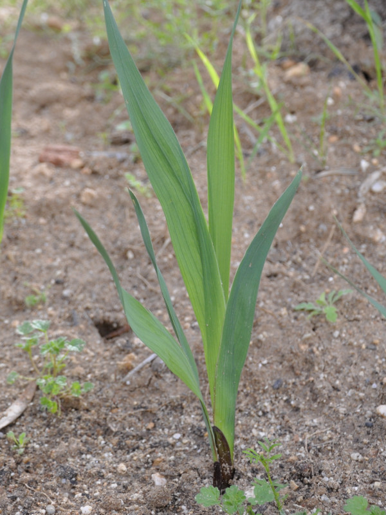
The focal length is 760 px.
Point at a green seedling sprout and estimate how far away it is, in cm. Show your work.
Location: (267, 90)
Opposite edges: (248, 20), (292, 162)
Size in the image = √((292 - 248)² + (162 - 20)²) = 149 px
True size ≈ 11.6 cm
Distance from the camera = focal length · true size / size in the image = 760 · 11.6 / 149 = 59.2 cm
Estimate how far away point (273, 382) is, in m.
0.486
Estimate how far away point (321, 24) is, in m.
0.708
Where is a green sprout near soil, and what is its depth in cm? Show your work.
Location: (49, 364)
Opposite edges: (32, 320), (60, 414)
Size in the image = √((60 - 32)² + (414 - 320)²) = 98 px
True size ≈ 6.2 cm
Distance from the camera = focal length · true size / size in the image = 760 · 6.2 / 98 = 48.1 cm
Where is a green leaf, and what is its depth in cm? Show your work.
Location: (244, 316)
Opposite edges: (231, 453), (298, 173)
Size in the image = √((298 - 231)² + (453 - 173)²) = 288 px
True size ≈ 14.9 cm
Distance from the camera = focal length · true size / size in the image = 760 · 14.9 / 288 = 39.3 cm
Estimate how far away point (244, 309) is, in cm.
39.4
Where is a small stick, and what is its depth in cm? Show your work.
Location: (323, 250)
Opposite edges: (311, 277), (334, 225)
Size in the image = √((334 - 311)² + (277 - 225)²) = 57 px
True size ≈ 4.2 cm
Distance from the camera = focal length · true size / size in the image = 760 · 4.2 / 57 = 56.0 cm
